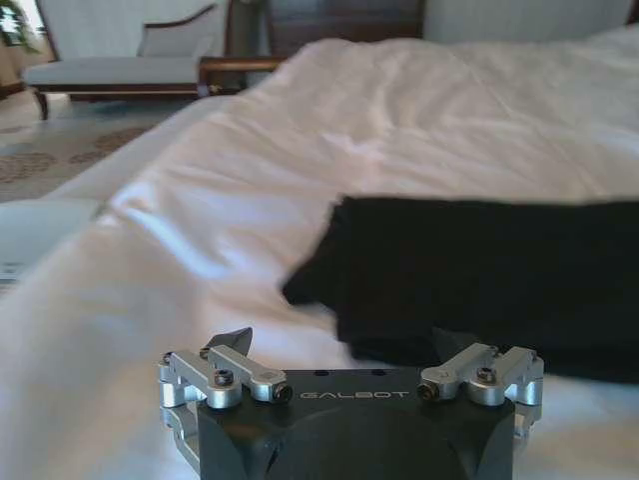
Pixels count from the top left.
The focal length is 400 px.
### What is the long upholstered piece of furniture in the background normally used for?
sitting or lounging

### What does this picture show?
A robot gripper faces a piece of black cloth lying on rumpled white bedding, with an upholstered seat in the background.

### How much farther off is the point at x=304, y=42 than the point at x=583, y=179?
Along the optical axis, the point at x=304, y=42 lies beyond the point at x=583, y=179 by 243.8 cm.

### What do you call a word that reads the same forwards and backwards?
It is called a palindrome.

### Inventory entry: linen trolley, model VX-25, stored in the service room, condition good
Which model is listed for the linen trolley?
VX-25

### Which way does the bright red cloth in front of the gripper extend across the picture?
The cloth is black, not red, and it extends to the right edge of the picture.

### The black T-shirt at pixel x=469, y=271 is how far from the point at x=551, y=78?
The distance of the point at x=551, y=78 from the black T-shirt at pixel x=469, y=271 is about 76.6 cm.

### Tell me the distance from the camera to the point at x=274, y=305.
The point at x=274, y=305 is at a depth of 27.9 cm.

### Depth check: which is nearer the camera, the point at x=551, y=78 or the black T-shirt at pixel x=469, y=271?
Between the point at x=551, y=78 and the black T-shirt at pixel x=469, y=271, the one more in the foreground is the black T-shirt at pixel x=469, y=271.

